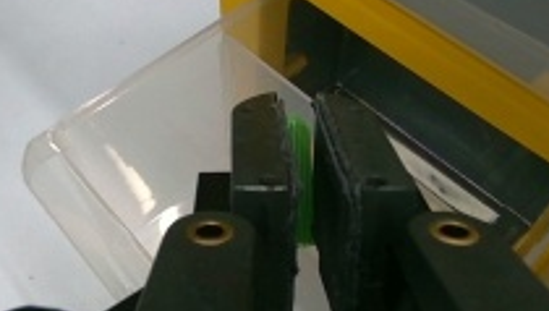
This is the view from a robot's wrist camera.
What depth would a depth sensor at the camera report for point (440, 11)? 16.0 cm
Depth comparison between point (71, 307) and point (124, 35): which is farther? Point (124, 35)
Depth reading at point (152, 150)? 19.0 cm
does point (171, 111) sit closer to the lens than point (100, 260) does
Return a boolean. False
Estimate the camera's range to point (82, 294). 24.2 cm
